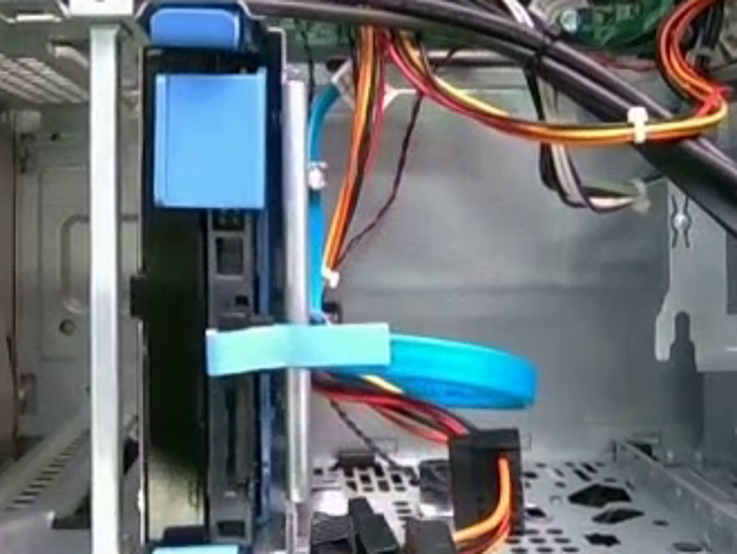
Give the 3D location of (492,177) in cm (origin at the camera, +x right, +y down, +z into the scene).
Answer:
(4.7, -3.8, 33.4)

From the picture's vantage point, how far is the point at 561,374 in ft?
1.11

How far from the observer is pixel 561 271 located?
1.111 feet

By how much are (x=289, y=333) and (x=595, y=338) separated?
0.20m

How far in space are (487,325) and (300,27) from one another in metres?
0.13

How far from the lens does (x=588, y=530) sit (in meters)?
0.26

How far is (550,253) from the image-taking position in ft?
1.11

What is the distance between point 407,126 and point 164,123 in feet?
0.57

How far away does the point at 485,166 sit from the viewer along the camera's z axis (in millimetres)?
334

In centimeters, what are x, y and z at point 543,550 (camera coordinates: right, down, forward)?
(4.8, 7.4, 25.0)

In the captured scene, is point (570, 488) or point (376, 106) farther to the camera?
point (570, 488)

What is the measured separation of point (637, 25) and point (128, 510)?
244mm

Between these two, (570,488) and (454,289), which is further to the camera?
(454,289)

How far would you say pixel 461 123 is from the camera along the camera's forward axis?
0.33 metres

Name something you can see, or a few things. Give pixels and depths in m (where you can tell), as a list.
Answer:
- blue data cable (443,371)
- disk (204,327): 0.176 m

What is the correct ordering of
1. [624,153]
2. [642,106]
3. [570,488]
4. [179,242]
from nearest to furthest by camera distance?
1. [179,242]
2. [642,106]
3. [570,488]
4. [624,153]

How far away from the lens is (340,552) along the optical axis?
0.15 meters

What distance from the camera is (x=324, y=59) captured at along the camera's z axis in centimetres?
31.4
